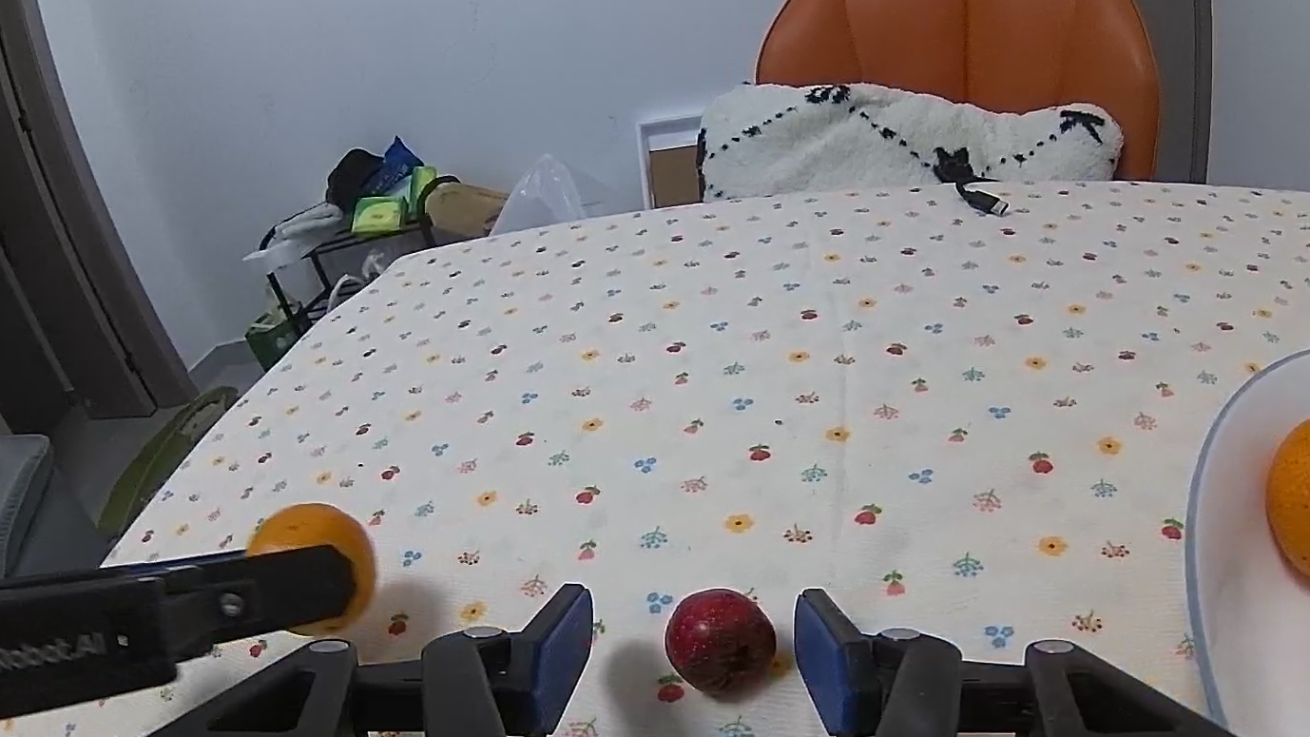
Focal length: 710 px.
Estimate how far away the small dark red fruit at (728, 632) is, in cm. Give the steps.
Actual span ≈ 2.4 cm
Opposite edges: (682, 679), (757, 604)
Apparent span = √((757 − 682)² + (679 − 604)²) = 106 px
Distance = focal length × actual span / apparent span = 710 × 2.4 / 106 = 16.1 cm
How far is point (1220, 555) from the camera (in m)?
0.12
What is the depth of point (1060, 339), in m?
0.24
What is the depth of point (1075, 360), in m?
0.23
